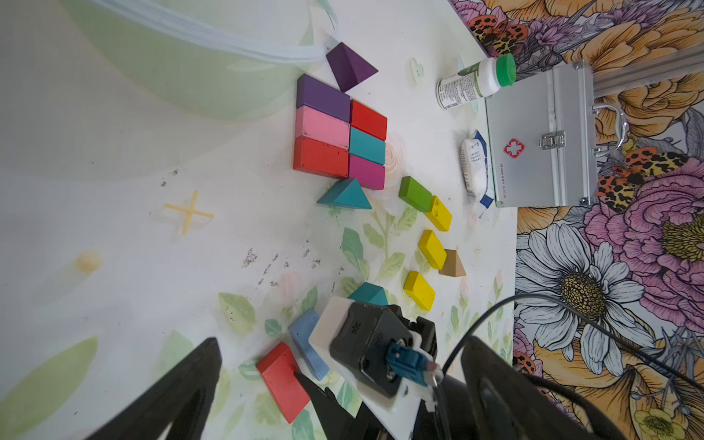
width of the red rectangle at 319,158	3 cm.
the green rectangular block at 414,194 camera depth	36 cm.
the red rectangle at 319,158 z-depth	25 cm.
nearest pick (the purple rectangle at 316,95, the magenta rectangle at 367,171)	The purple rectangle.
